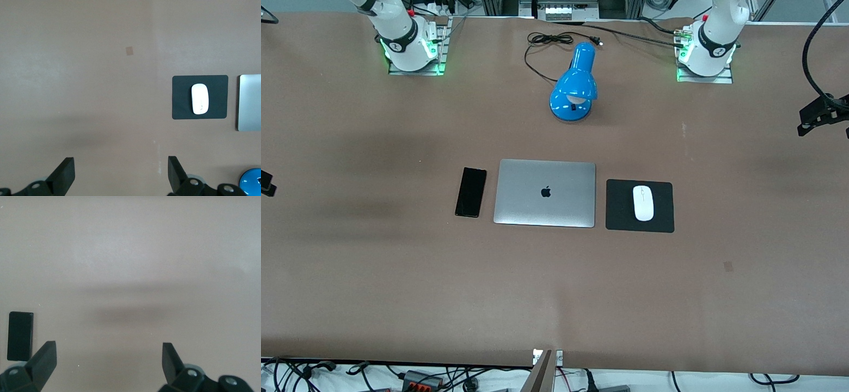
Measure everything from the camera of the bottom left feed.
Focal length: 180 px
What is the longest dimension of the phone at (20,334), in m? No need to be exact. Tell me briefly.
From one end to the other, the phone at (20,334) is roughly 0.16 metres.

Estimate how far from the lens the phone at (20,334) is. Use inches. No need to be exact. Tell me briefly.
In camera coordinates, the phone at (20,334) has a depth of 22 inches.

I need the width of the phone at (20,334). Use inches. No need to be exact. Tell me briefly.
The real-world width of the phone at (20,334) is close to 3 inches.

